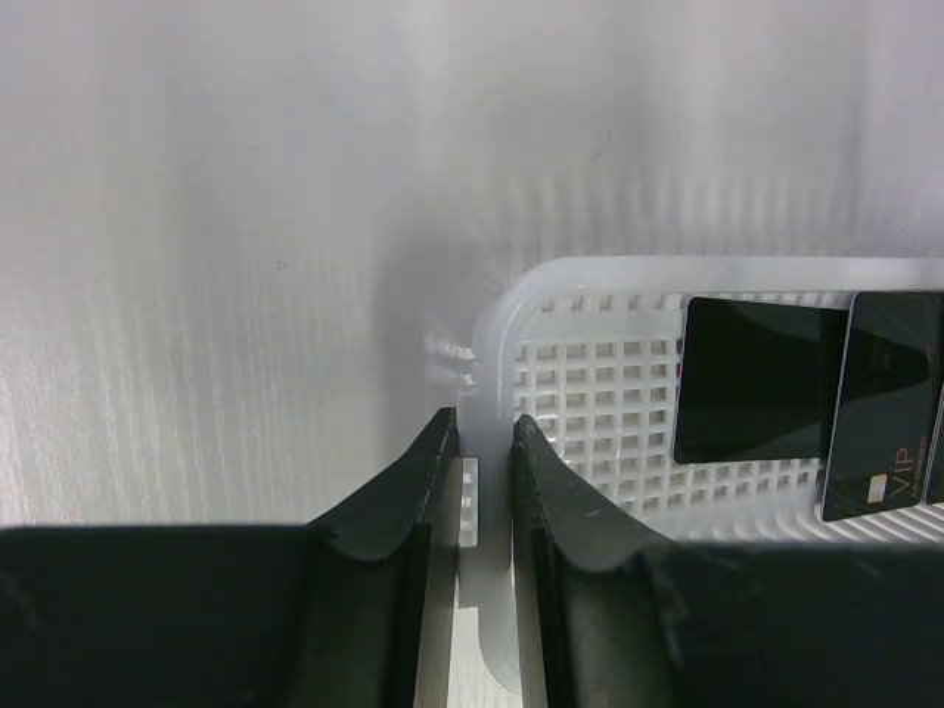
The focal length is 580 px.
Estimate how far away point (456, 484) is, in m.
0.114
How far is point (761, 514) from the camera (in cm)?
19.6
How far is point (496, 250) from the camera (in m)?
0.154
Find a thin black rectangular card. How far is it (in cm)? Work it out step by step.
Pixel: (876, 465)
Edges: (870, 513), (902, 292)
Size in pixels = sqrt((902 - 870)**2 + (513 - 292)**2) = 223 px
Real size ~ 7.8 cm
Distance = focal length * real size / size in pixels = 580 * 7.8 / 223 = 20.3 cm
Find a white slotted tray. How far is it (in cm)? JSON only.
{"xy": [578, 347], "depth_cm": 16.4}
